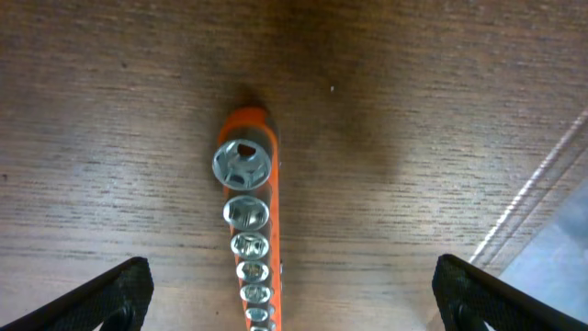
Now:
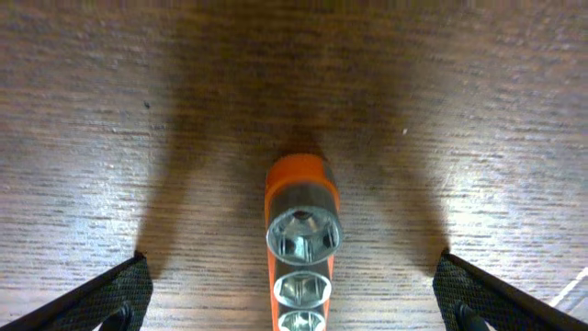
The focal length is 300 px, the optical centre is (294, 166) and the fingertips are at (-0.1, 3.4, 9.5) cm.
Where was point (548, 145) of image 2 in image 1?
[453, 102]
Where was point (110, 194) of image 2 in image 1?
[99, 141]
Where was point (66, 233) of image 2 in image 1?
[65, 175]
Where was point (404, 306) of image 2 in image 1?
[351, 249]
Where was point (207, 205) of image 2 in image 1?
[177, 151]
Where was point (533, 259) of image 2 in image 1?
[456, 206]
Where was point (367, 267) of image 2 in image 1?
[315, 210]
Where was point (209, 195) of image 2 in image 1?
[178, 142]
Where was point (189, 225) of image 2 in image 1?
[164, 169]
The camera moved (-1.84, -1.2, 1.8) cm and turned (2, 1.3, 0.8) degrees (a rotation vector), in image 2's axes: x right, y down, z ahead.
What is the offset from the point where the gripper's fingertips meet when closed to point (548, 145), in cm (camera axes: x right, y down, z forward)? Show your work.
Match in image 1: (453, 102)
Lens distortion: small
With the camera's turn undone = (453, 102) rotated by (-2, -1.3, -0.8) degrees = (443, 111)
Disparity in x = 443 - 548 = -105 px
Pixels from centre = 443 - 294 = 149 px
Depth = (focal length * move right - pixels from centre * move ahead) / disparity = (300 * (-1.84) - 149 * 1.8) / (-105) = (-552 - 268.2) / (-105) = -820.2 / (-105) = 7.8 cm
Right of the camera = (x - centre x) * depth / focal length = (548 - 294) * 7.8 / 300 = 6.6 cm
Down from the camera = (y - centre y) * depth / focal length = (145 - 166) * 7.8 / 300 = -0.5 cm
From the fingertips = (right, down, depth) - fingertips = (6.6, -0.5, 7.8) - (-0.1, 3.4, 9.5) = (6.7, -3.9, -1.7) cm
Between the fingers? no
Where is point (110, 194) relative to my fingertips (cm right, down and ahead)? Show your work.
Match in image 1: (99, 141)
Lens distortion: small
With the camera's turn undone = (99, 141) rotated by (-2, -1.3, -0.8) degrees = (89, 154)
Disparity in y = 154 - 194 = -40 px
Pixels from centre = 154 - 166 = -12 px
Depth = (focal length * move down - pixels from centre * move ahead) / disparity = (300 * (-1.2) - (-12) * 1.8) / (-40) = (-360 - (-21.6)) / (-40) = -338.4 / (-40) = 8.5 cm
Right of the camera = (x - centre x) * depth / focal length = (110 - 294) * 8.5 / 300 = -5.2 cm
Down from the camera = (y - centre y) * depth / focal length = (194 - 166) * 8.5 / 300 = 0.8 cm
From the fingertips = (right, down, depth) - fingertips = (-5.2, 0.8, 8.5) - (-0.1, 3.4, 9.5) = (-5.1, -2.6, -1.0) cm
Between the fingers? no
